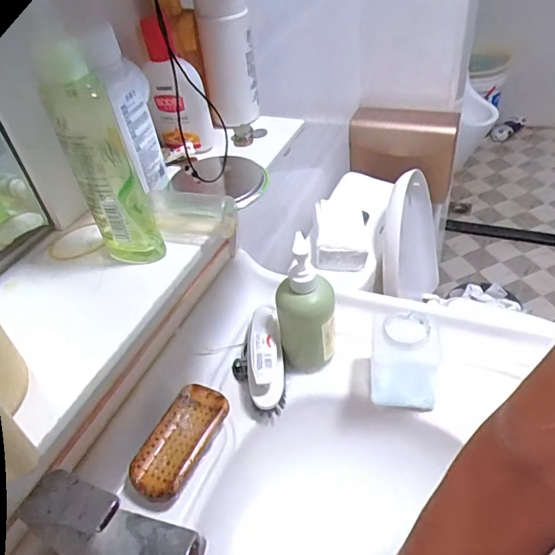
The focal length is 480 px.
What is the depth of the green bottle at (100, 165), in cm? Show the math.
Opposite edges: (50, 39), (144, 263)
Actual size across the view ≈ 16.1 cm
Apparent size = sqrt((144 - 50)^2 + (263 - 39)^2) = 243 px
Distance from the camera = focal length * actual size / apparent size = 480 * 16.1 / 243 = 31.8 cm
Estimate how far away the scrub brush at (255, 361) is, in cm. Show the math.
Opposite edges: (259, 306), (270, 417)
Actual size across the view ≈ 14.0 cm
Apparent size = sqrt((270 - 259)^2 + (417 - 306)^2) = 112 px
Distance from the camera = focal length * actual size / apparent size = 480 * 14.0 / 112 = 60.0 cm
